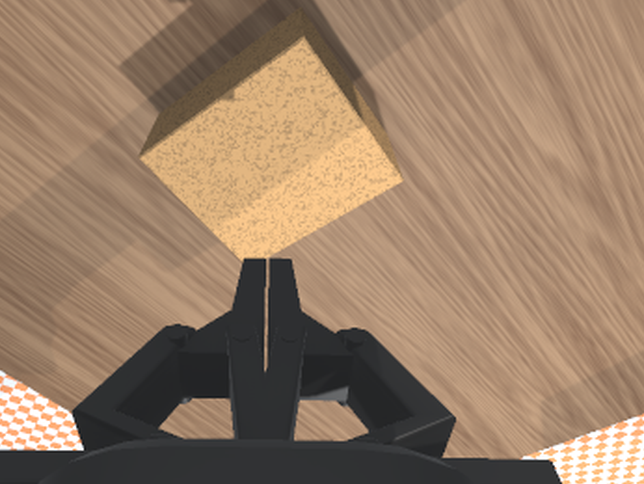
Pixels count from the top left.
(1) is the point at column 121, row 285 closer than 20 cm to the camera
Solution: No
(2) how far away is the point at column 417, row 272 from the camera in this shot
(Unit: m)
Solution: 0.296 m
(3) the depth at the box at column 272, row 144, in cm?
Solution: 19.6 cm
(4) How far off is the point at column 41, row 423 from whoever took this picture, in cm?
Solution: 36.8 cm
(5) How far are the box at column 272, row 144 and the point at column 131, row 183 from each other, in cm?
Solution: 9.4 cm
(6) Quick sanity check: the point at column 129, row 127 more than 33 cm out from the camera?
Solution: No
